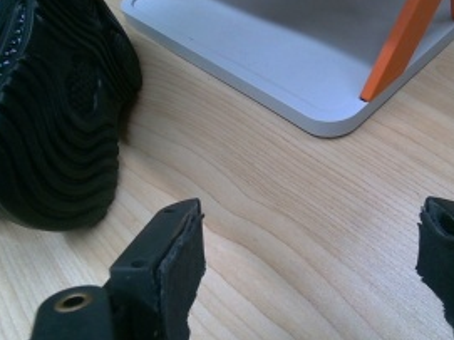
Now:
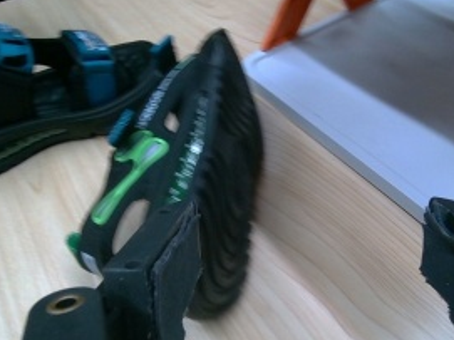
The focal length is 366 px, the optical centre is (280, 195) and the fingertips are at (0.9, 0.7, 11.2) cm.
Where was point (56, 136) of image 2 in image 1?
out of view
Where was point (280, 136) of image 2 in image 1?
[159, 66]
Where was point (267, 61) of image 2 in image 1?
out of view
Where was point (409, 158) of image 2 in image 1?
[280, 64]
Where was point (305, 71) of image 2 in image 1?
[186, 2]
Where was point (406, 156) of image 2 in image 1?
[277, 63]
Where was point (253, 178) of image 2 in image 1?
[126, 104]
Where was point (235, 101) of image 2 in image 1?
[66, 12]
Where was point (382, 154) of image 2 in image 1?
[254, 64]
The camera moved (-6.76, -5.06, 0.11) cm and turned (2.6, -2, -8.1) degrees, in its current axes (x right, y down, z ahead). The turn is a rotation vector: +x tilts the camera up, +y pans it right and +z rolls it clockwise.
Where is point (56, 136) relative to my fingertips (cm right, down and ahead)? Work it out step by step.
Match in image 1: out of view, so can't triangulate
Estimated depth: about 27.1 cm
Right of the camera: about -16.8 cm
Down from the camera: about -4.4 cm
From the fingertips = (right, down, depth) - fingertips = (-16.8, -4.4, 27.1) - (0.9, 0.7, 11.2) = (-17.7, -5.1, 15.9) cm
Would closing now pinch that exact spot? no
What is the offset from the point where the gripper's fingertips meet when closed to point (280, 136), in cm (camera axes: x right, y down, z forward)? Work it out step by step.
Match in image 1: (159, 66)
Lens distortion: small
Corrected for the turn = (159, 66) rotated by (-2.6, 2, 8.1) degrees = (192, 71)
Disparity in x = 192 - 280 = -88 px
Pixels from centre = 192 - 280 = -88 px
Depth = (focal length * move right - pixels from centre * move ahead) / disparity = (366 * (-6.76) - (-88) * 0.11) / (-88) = (-2474.16 - (-9.68)) / (-88) = -2464.48 / (-88) = 28.0 cm
Right of the camera = (x - centre x) * depth / focal length = (280 - 280) * 28.0 / 366 = 0.0 cm
Down from the camera = (y - centre y) * depth / focal length = (136 - 195) * 28.0 / 366 = -4.5 cm
From the fingertips = (right, down, depth) - fingertips = (0.0, -4.5, 28.0) - (0.9, 0.7, 11.2) = (-0.9, -5.2, 16.8) cm
Would closing now pinch that exact spot? no
